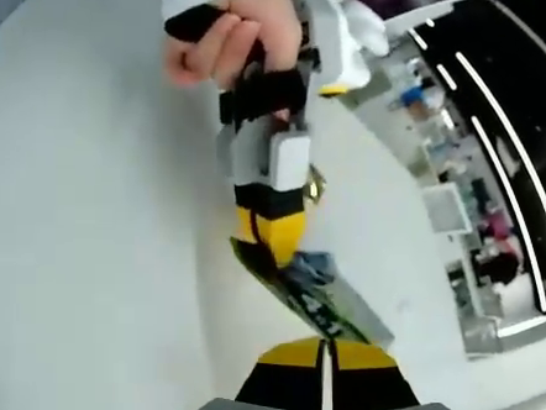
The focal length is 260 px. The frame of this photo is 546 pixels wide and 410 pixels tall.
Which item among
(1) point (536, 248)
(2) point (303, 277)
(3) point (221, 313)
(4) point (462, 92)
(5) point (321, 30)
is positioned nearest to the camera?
(5) point (321, 30)

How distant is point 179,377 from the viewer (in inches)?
4.59

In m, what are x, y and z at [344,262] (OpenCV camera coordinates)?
(0.080, 0.066, 0.287)

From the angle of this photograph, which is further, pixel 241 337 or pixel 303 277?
pixel 303 277

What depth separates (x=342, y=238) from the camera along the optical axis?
0.31 metres

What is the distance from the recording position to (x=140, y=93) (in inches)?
6.77

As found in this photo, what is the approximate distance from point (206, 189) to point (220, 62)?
3.60 inches

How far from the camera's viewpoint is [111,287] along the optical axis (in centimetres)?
11.5

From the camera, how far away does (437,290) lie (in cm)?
58.7

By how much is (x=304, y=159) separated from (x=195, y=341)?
0.398ft

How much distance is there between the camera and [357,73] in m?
0.15

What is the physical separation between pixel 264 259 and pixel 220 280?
35 millimetres

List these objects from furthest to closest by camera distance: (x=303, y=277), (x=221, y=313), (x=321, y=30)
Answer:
(x=303, y=277) → (x=221, y=313) → (x=321, y=30)

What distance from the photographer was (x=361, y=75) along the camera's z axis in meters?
0.16

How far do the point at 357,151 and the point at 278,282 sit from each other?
1.265 ft

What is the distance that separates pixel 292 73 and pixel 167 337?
0.16 m

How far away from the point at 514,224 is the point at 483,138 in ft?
4.69

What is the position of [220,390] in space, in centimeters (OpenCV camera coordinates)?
(-3.8, 10.9, 12.7)

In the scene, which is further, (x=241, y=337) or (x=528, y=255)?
(x=528, y=255)

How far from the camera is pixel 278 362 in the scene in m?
0.08

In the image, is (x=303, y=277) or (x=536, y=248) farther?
(x=536, y=248)

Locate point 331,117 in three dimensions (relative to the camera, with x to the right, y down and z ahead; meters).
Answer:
(0.102, -0.161, 0.455)

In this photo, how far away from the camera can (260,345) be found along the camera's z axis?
164 mm
